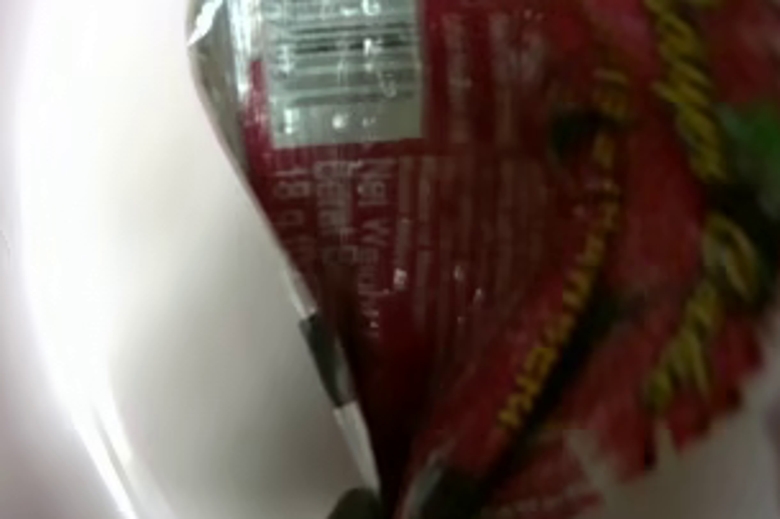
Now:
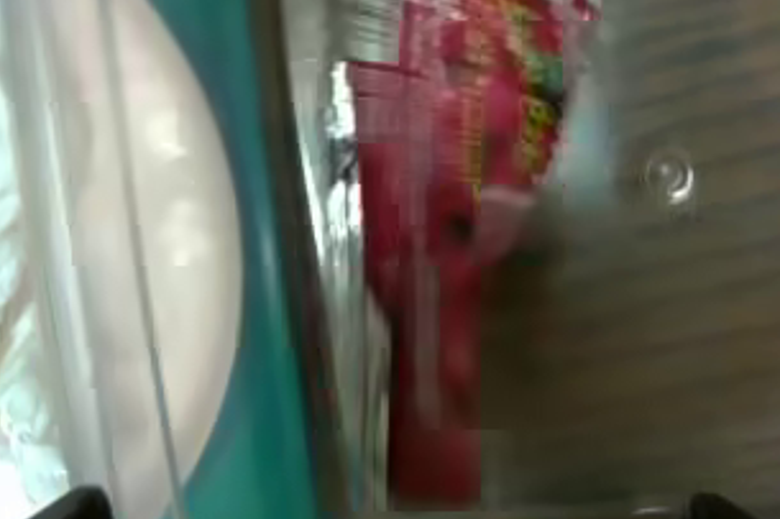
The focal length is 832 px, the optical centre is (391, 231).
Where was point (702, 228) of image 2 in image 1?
out of view
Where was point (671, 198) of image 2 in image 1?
out of view
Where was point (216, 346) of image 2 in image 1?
out of view
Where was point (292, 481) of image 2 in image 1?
out of view
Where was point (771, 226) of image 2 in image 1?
out of view
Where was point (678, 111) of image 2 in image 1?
out of view
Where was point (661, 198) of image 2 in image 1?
out of view
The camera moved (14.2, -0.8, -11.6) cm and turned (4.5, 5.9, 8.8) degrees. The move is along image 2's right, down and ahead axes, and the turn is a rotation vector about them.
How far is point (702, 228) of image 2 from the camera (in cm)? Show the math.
Match in image 1: out of view, so can't triangulate
Estimated depth ≈ 19.1 cm
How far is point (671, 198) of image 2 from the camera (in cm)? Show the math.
Match in image 1: out of view, so can't triangulate
Estimated depth ≈ 19.1 cm
